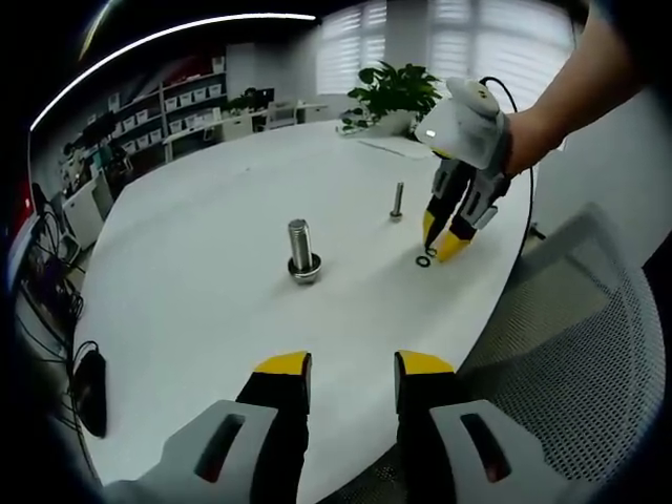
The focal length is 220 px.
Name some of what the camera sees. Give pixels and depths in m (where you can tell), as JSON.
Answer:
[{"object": "grey mesh chair", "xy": [588, 347]}, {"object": "large threaded stud", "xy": [301, 249], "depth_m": 0.216}, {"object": "round white table", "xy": [198, 263], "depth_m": 0.258}, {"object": "black mouse", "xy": [91, 394]}, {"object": "potted plant", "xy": [394, 95], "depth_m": 0.749}, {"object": "thinner stud", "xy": [397, 202], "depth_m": 0.317}]

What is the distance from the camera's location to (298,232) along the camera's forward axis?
0.662 ft

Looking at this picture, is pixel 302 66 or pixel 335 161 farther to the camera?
pixel 302 66

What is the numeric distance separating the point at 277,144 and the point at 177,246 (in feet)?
1.923

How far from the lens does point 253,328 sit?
0.196 meters

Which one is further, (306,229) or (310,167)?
(310,167)

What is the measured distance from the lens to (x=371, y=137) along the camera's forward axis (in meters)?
0.802

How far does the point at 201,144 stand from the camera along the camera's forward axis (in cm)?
326.7

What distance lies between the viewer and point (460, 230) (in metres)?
0.226

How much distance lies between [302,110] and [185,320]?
299.1 centimetres

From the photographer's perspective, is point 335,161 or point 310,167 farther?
point 335,161

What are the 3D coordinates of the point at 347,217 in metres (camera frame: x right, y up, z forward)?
(-0.002, 0.059, 0.340)

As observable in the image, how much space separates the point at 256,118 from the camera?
2.427 m

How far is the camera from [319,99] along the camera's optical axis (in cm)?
328.8

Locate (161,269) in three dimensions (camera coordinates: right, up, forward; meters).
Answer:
(-0.277, -0.020, 0.243)

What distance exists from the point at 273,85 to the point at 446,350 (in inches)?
213.88

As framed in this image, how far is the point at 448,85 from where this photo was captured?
0.425 ft

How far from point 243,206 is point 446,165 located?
33.7 cm
